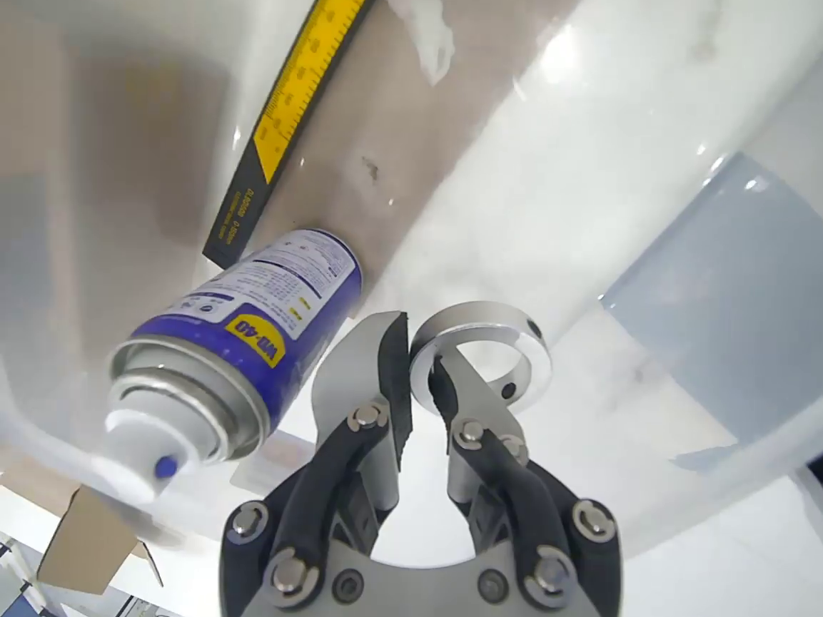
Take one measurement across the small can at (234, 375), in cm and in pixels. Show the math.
True span ≈ 4.5 cm
Edge pixels: (182, 296), (272, 431)
Span in pixels = √((272 - 182)² + (431 - 296)²) = 162 px
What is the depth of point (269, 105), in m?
0.123
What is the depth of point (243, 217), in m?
0.147
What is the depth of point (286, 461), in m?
0.149
